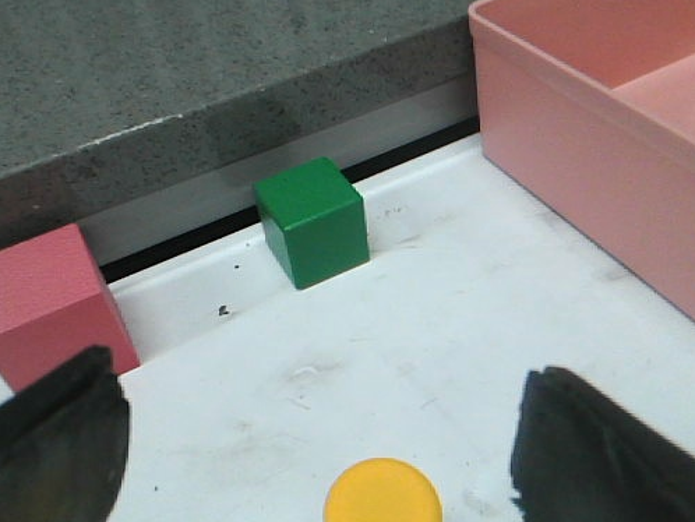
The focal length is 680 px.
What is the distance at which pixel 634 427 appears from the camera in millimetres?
86

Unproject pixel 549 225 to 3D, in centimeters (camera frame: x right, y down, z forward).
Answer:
(11.9, -2.1, 40.8)

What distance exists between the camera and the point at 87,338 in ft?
1.103

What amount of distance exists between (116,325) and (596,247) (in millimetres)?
263

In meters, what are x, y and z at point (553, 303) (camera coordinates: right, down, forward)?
(0.109, 0.023, 0.367)

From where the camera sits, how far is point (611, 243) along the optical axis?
1.229ft

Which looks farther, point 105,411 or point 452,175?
point 452,175

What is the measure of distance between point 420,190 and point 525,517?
0.350 m

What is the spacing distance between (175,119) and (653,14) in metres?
0.330

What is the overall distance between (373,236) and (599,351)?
14.5 cm

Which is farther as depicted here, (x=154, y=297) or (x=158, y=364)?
(x=154, y=297)

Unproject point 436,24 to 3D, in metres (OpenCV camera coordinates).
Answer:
(0.053, -0.141, 0.408)

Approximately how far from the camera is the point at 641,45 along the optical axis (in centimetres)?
48.4

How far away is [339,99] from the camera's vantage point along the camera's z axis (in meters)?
0.408

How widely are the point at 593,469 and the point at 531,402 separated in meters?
0.017

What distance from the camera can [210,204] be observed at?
0.416m

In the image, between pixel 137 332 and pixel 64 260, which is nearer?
pixel 64 260

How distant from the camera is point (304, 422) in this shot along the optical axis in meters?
0.333

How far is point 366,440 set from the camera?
0.322 metres

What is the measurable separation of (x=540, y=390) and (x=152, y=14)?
434mm

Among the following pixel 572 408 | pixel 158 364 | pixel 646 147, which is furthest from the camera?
pixel 158 364

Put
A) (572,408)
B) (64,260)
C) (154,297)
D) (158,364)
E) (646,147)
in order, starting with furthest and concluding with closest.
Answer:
(154,297) > (158,364) > (64,260) > (646,147) > (572,408)

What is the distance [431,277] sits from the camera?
15.38 inches
